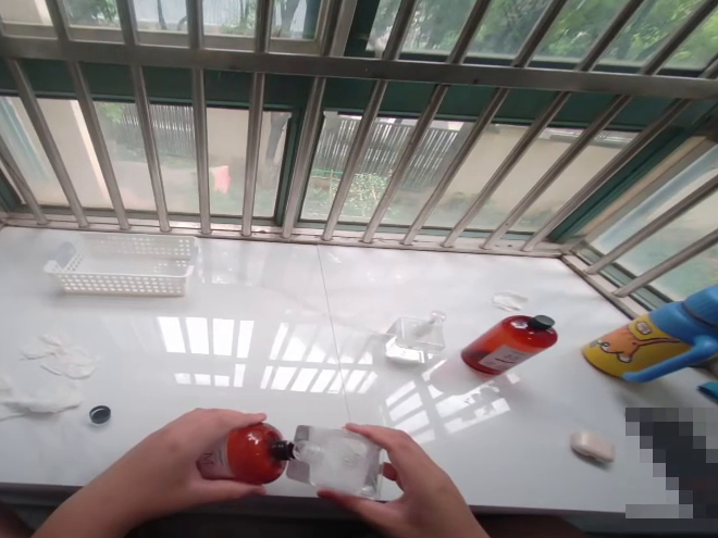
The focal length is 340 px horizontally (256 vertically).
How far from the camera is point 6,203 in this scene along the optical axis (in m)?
0.645

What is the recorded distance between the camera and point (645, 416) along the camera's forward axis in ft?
2.035

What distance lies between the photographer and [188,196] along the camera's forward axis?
380.9 cm

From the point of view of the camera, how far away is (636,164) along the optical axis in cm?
92.2

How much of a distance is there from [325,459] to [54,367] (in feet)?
1.414

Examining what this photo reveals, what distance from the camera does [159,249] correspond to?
2.068 ft

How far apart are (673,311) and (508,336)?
0.760ft

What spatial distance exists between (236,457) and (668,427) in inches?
24.10

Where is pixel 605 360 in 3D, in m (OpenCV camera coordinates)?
(0.388, 0.210, 0.696)

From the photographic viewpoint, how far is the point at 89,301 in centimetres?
54.7

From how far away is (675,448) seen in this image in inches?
23.04

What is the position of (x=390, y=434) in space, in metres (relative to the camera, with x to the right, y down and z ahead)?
(0.030, 0.209, 0.321)

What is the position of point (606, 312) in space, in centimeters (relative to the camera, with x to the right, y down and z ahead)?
(50.2, 13.6, 92.1)

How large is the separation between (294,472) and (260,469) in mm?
43

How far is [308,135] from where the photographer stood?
663mm

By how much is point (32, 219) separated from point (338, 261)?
762 mm

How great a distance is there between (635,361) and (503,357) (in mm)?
224

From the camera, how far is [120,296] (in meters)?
0.537
